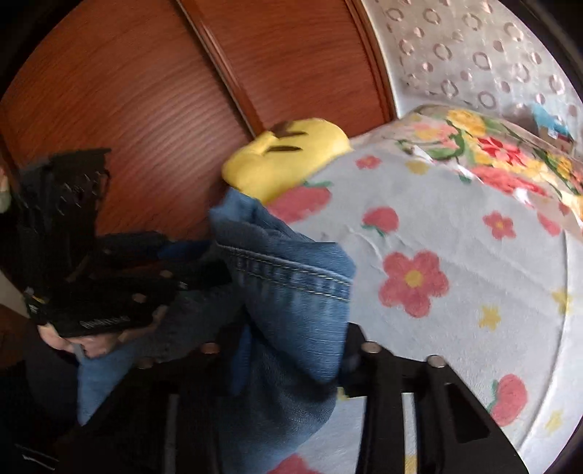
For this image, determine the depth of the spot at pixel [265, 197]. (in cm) From the viewpoint of this photo, the spot at pixel [265, 197] is 45.7 cm away.
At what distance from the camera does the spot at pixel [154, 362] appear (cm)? From the viewpoint of this photo, the spot at pixel [154, 362] is 6.6 cm away.
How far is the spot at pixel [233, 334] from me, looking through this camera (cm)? Along the camera's viewing axis, the spot at pixel [233, 334] is 8.8 cm out.
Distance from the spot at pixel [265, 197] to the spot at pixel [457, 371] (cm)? The segment joining the spot at pixel [457, 371] and the spot at pixel [265, 197] has a length of 43.3 cm.
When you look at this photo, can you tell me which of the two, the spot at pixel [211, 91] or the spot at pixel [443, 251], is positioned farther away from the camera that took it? For the spot at pixel [211, 91] versus the spot at pixel [443, 251], the deeper object is the spot at pixel [211, 91].
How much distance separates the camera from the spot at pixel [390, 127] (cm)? The spot at pixel [390, 127] sits 78.5 cm from the camera.
